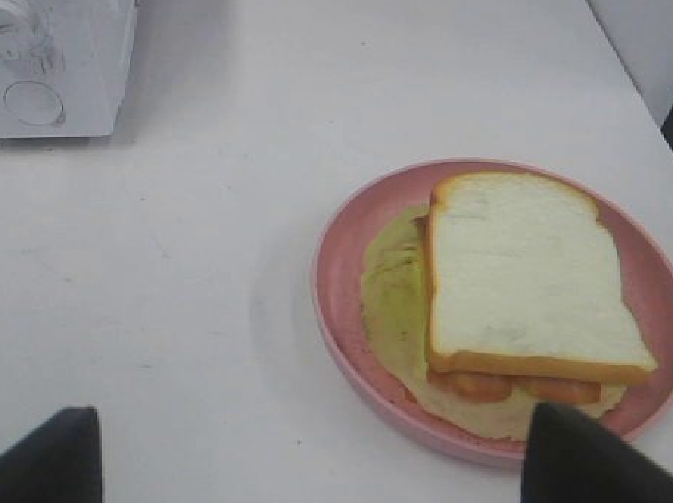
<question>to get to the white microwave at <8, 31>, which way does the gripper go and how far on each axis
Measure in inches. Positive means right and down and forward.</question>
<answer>(-6.6, -1.9, +13.6)</answer>
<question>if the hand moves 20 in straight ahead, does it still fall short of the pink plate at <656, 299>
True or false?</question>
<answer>false</answer>
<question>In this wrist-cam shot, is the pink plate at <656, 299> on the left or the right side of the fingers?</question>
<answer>right</answer>
